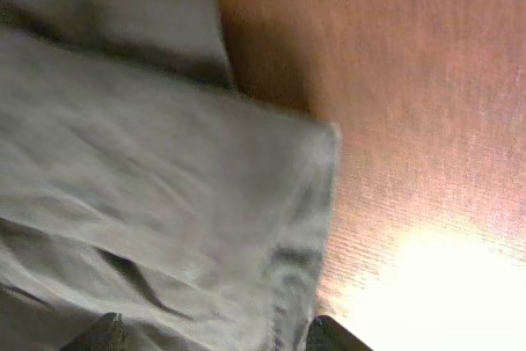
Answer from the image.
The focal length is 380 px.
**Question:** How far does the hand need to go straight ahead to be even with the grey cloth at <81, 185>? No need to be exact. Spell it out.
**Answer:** Ten centimetres.

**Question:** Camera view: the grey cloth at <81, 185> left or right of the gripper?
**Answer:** Left.

